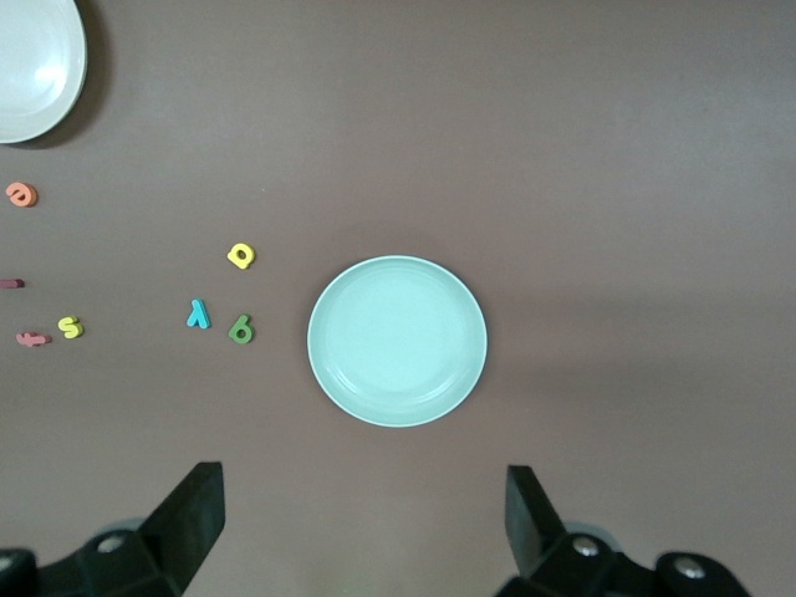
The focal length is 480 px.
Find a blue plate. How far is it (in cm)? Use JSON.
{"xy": [396, 336], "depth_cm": 55.2}
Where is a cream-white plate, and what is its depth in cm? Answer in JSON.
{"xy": [42, 36], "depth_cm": 48.5}
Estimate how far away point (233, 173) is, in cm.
51.9
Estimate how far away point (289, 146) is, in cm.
51.1
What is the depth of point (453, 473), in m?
0.59
